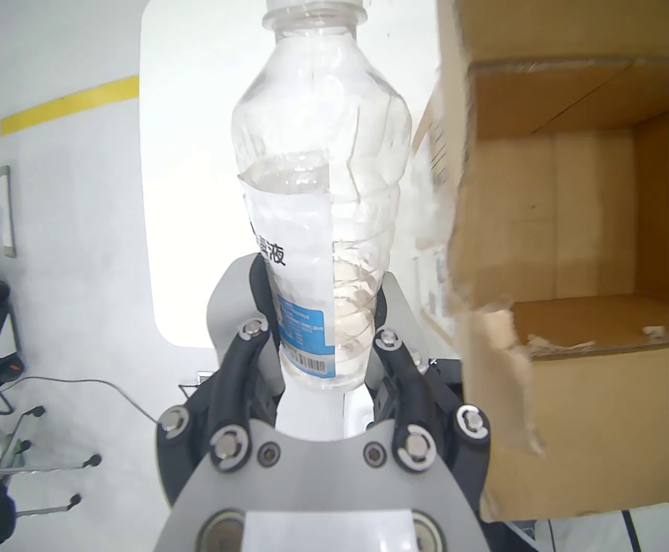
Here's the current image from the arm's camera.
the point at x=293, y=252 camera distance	8.8 centimeters
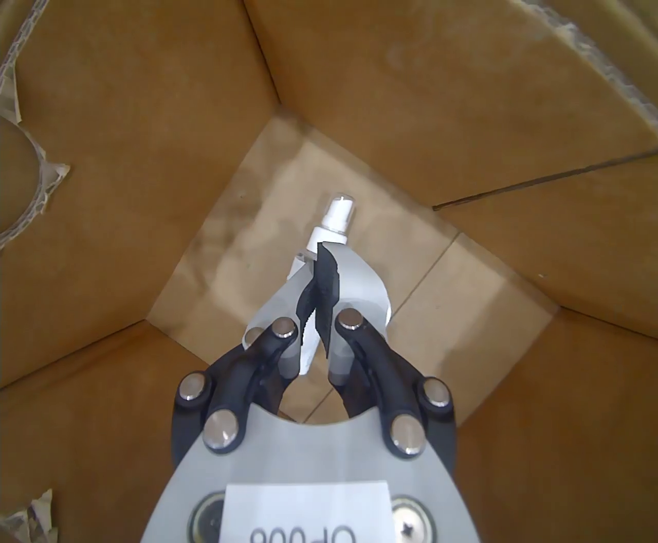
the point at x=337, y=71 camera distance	10.6 centimeters
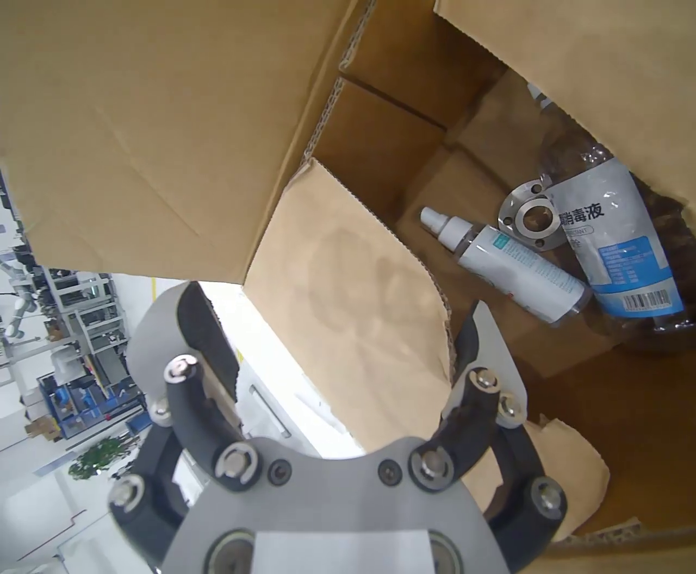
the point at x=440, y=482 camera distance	5.9 centimeters
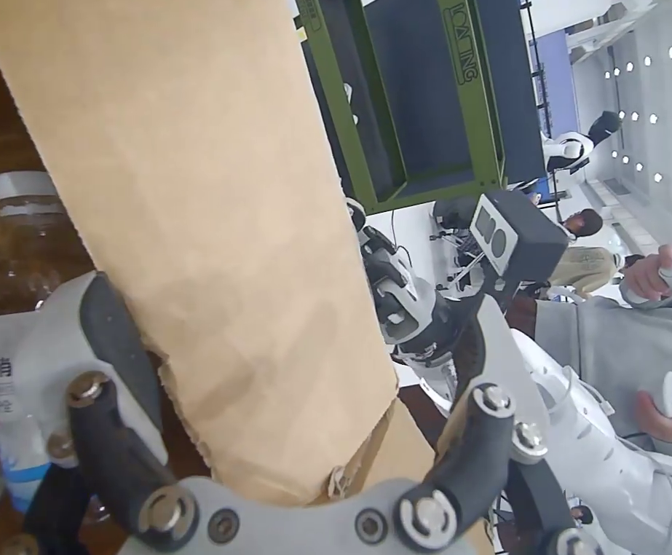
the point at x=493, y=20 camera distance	106.7 centimeters
